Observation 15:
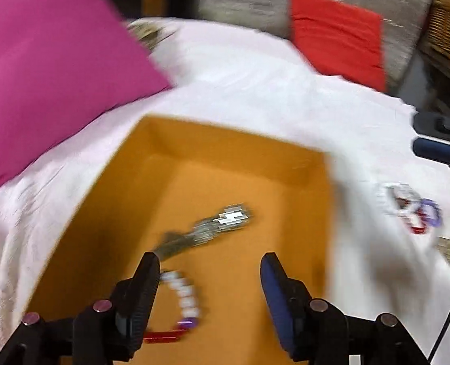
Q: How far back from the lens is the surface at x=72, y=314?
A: 16.2cm
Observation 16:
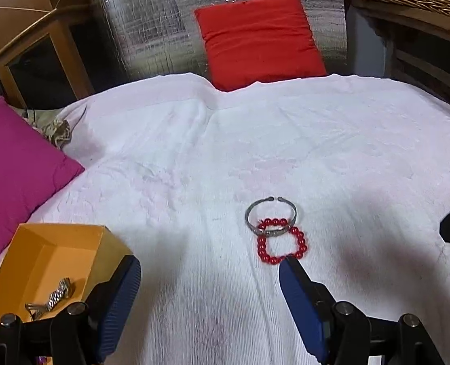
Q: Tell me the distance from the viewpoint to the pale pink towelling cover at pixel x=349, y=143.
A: 37.3cm
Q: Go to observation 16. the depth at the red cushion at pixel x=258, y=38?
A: 74.4cm
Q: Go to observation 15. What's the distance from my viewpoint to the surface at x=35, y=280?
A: 17.4cm
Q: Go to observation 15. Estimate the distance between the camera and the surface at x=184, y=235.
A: 21.7cm
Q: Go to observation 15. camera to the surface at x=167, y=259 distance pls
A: 20.6cm
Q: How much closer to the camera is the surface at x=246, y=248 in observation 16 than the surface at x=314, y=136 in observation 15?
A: 10.1cm
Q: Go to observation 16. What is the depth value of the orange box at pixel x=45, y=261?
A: 29.9cm
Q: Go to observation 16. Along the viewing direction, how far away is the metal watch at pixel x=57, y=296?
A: 23.7cm
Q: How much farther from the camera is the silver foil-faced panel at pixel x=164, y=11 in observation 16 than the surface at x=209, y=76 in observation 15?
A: 26.7cm
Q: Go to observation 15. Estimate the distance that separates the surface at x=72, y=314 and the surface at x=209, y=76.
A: 52.6cm
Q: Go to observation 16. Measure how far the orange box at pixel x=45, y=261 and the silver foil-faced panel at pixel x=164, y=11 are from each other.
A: 95.6cm
